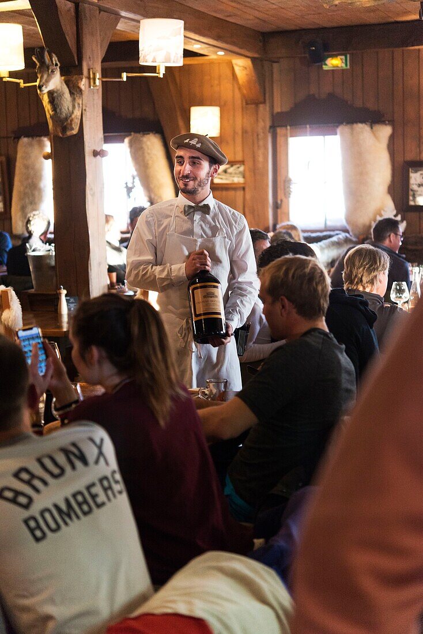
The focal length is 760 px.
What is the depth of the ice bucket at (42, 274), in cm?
575.8
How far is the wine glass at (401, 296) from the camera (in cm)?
468.8
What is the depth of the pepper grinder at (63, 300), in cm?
487.9
